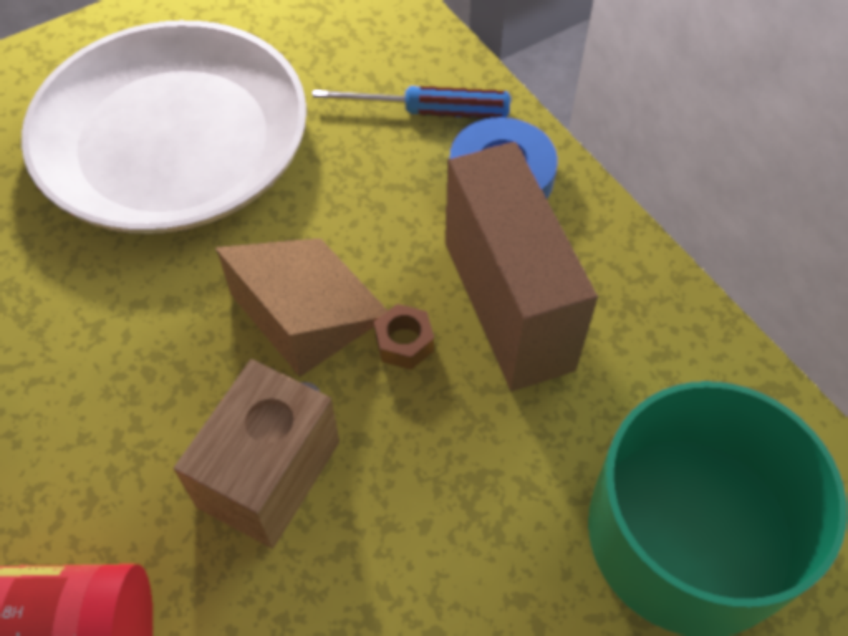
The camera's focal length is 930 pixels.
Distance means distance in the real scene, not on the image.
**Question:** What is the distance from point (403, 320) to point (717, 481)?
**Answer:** Approximately 0.200 m

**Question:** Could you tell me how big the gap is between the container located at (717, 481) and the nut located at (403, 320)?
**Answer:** Approximately 0.121 m

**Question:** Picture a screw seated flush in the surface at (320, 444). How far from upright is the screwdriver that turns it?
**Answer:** Approximately 90 degrees

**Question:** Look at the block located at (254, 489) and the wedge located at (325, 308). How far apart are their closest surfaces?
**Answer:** Approximately 0.025 m

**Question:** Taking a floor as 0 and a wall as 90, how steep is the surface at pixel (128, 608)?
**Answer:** Approximately 90 degrees

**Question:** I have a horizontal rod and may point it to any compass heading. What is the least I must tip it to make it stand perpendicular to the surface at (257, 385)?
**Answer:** Approximately 90 degrees

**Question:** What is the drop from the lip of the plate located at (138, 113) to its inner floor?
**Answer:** Approximately 0.021 m

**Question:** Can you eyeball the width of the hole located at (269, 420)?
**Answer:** Approximately 0.025 m

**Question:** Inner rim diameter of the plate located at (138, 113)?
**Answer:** Approximately 0.179 m

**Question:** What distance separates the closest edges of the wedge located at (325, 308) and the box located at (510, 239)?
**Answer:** Approximately 0.049 m

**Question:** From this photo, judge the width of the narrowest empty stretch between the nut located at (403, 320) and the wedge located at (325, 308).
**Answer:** Approximately 0.004 m

